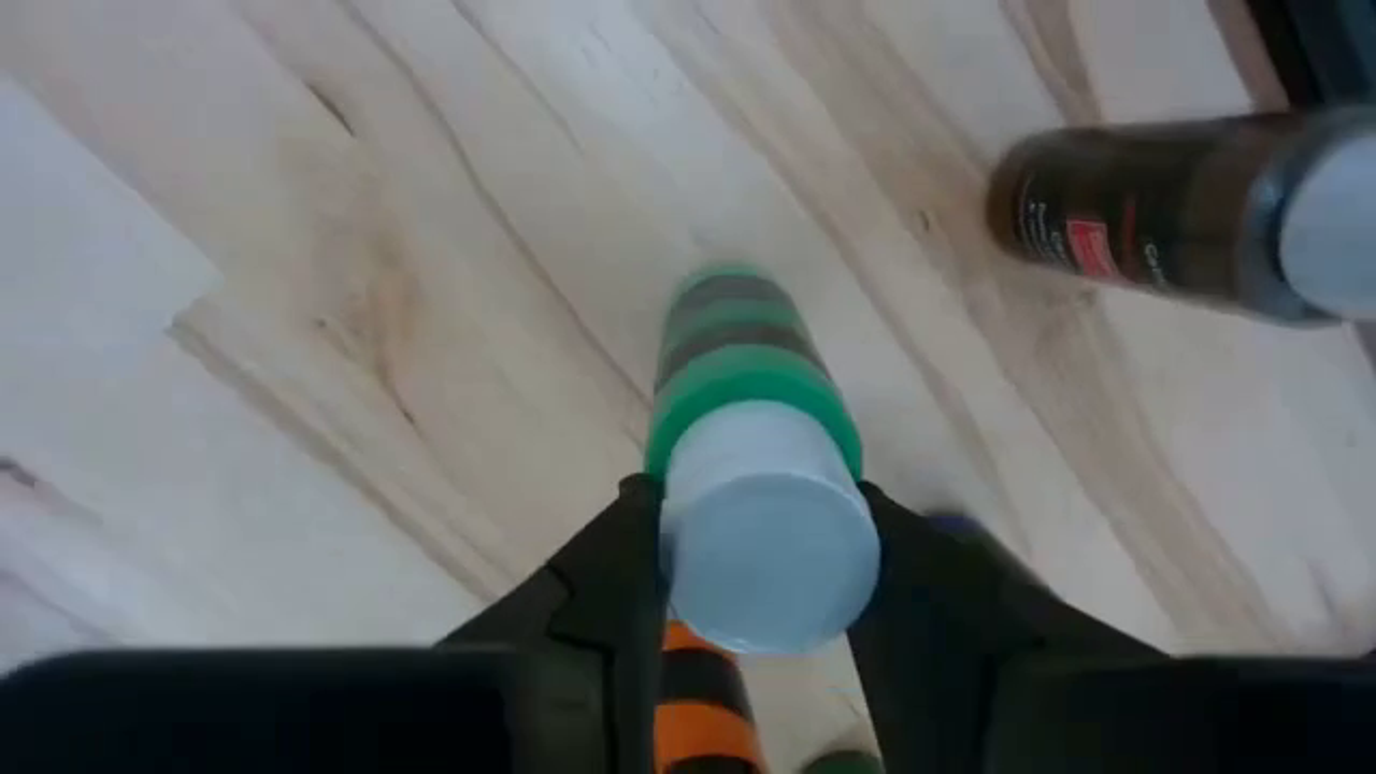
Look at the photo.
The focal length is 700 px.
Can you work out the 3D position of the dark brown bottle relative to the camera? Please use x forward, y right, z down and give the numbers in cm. [11.2, 8.4, -2.9]
